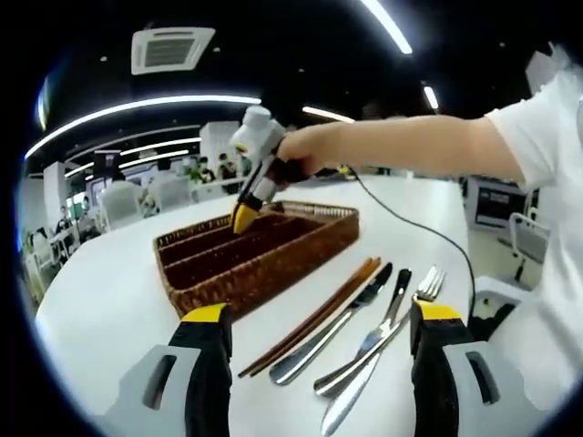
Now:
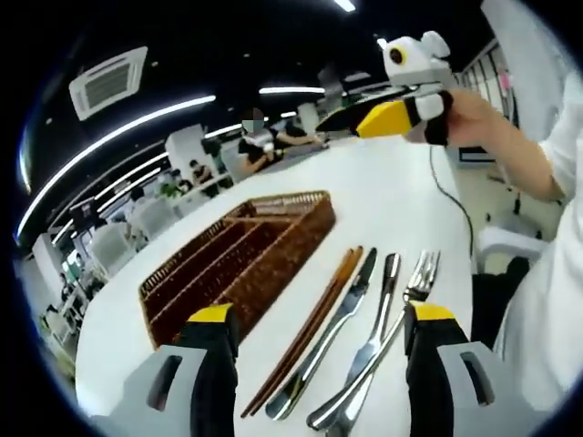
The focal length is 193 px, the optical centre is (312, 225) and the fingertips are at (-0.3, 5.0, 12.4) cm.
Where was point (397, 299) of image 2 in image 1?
[406, 301]
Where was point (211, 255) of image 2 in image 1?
[238, 233]
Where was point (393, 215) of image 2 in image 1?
[410, 242]
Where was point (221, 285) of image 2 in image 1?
[241, 259]
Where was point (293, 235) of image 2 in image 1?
[324, 234]
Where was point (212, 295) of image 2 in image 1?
[231, 265]
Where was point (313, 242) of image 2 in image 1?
[337, 246]
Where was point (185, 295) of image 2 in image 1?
[203, 257]
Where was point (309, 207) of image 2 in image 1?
[338, 218]
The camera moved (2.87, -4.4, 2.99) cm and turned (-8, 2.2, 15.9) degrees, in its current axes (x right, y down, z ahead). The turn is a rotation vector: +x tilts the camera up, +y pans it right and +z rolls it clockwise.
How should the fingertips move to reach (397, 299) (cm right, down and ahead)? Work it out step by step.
Same point in image 1: (406, 301)
Lens distortion: significant, but it mostly cancels in the depth
Corrected for the turn = (406, 301) rotated by (8, -2.2, -15.9) degrees = (407, 245)
Disparity in y = 245 − 299 = -54 px
Pixels from centre = 245 − 225 = 20 px
Depth = (focal length × move down − pixels from centre × move ahead) ÷ disparity = (193 × (-4.4) − 20 × 2.99) ÷ (-54) = (-849.2 − 59.8) ÷ (-54) = -909 ÷ (-54) = 16.8 cm
Right of the camera ≈ 8.4 cm
Down from the camera ≈ 7.3 cm
From the fingertips = (right, down, depth) − fingertips = (8.4, 7.3, 16.8) − (-0.3, 5.0, 12.4) = (8.7, 2.3, 4.4) cm
Between the fingers? no
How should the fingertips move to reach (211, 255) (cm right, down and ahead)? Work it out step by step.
Same point in image 1: (238, 233)
Lens distortion: significant, but it mostly cancels in the depth
Corrected for the turn = (238, 233) rotated by (8, -2.2, -15.9) degrees = (231, 228)
Disparity in y = 228 − 255 = -27 px
Pixels from centre = 228 − 225 = 3 px
Depth = (focal length × move down − pixels from centre × move ahead) ÷ disparity = (193 × (-4.4) − 3 × 2.99) ÷ (-27) = (-849.2 − 8.97) ÷ (-27) = -858.17 ÷ (-27) = 31.8 cm
Right of the camera ≈ -18.7 cm
Down from the camera ≈ 5.5 cm
From the fingertips = (right, down, depth) − fingertips = (-18.7, 5.5, 31.8) − (-0.3, 5.0, 12.4) = (-18.4, 0.5, 19.4) cm
Between the fingers? no
